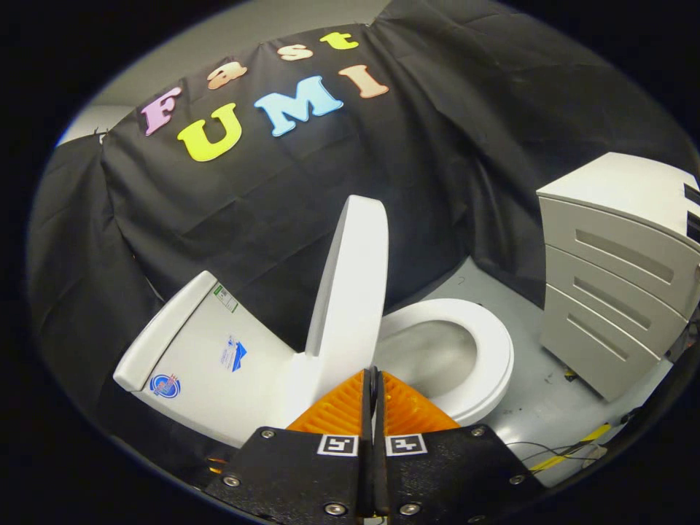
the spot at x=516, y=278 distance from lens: 0.969 m
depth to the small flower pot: small flower pot not found
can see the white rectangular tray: false
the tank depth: 0.349 m
